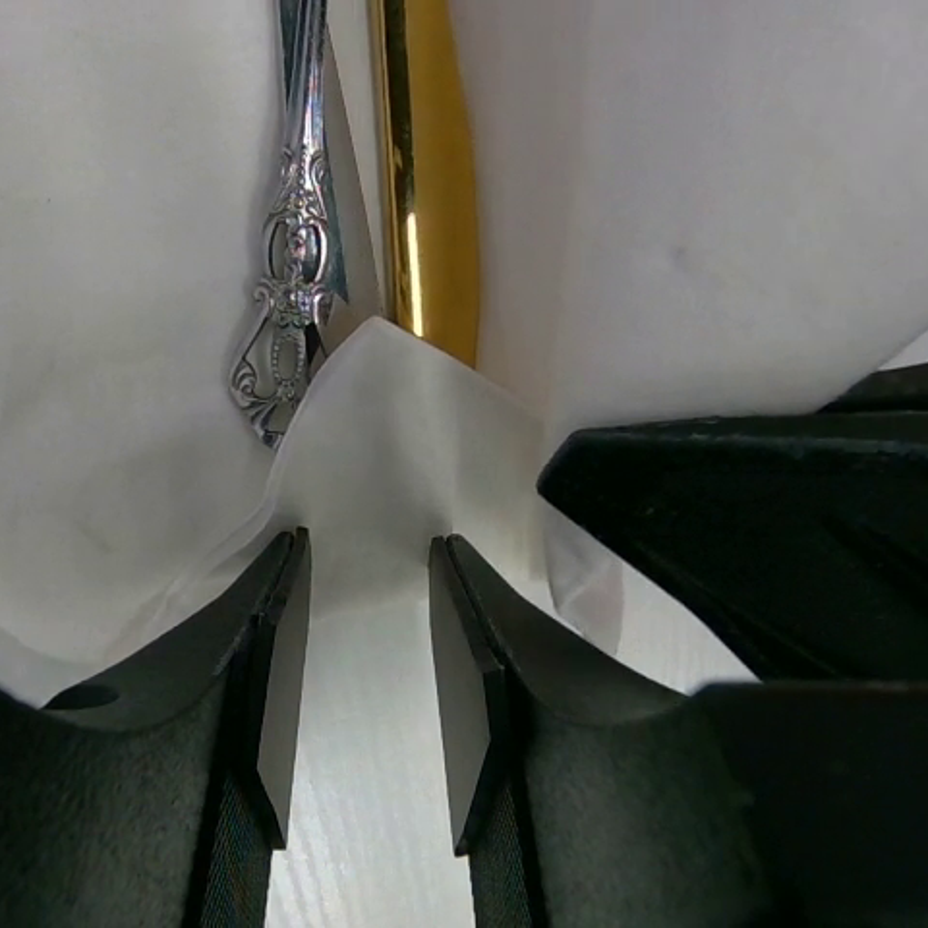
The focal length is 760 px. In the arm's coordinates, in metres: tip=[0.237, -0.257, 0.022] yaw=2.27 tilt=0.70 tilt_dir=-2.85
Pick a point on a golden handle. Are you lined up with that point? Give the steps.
Golden handle: at (424, 116)
Spot straight below the gripper: (361, 554)
Gap right in the picture ≈ 0.011 m
Gap up in the picture ≈ 0.082 m
Picture right, in the arm's axes = (cos(yaw), sin(yaw)) = (cos(2.27), sin(2.27)) = (-0.644, 0.765)
Picture up, in the arm's axes = (-sin(yaw), cos(yaw)) = (-0.765, -0.644)
Move = gap right × picture right + gap up × picture up = 0.011 × (-0.644, 0.765) + 0.082 × (-0.765, -0.644) = (-0.070, -0.044) m
New position = tip + move = (0.237, -0.257) + (-0.070, -0.044) = (0.167, -0.301) m
Length of the move = √((-0.070)² + (-0.044)²) = 0.083 m
Lined up (within 0.02 m)? 0.083 ≥ 0.02, so no
